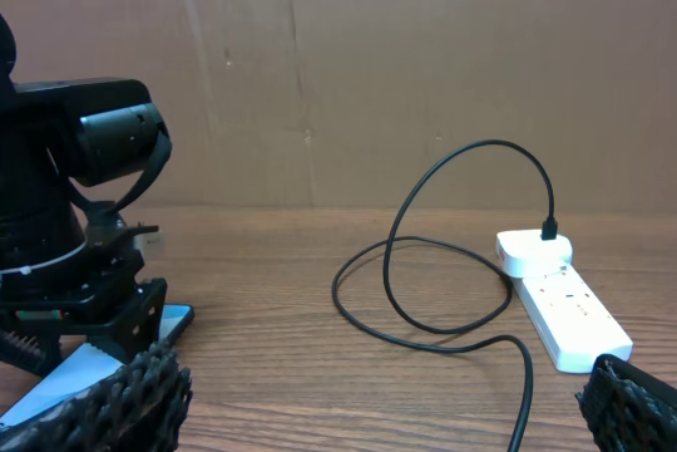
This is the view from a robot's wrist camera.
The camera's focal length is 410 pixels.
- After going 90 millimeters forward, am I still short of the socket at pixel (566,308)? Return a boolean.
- true
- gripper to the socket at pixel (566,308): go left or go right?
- right
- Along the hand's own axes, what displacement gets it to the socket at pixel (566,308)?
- 153 millimeters right, 148 millimeters down and 229 millimeters forward
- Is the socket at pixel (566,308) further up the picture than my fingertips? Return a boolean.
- true
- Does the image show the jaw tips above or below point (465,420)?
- above
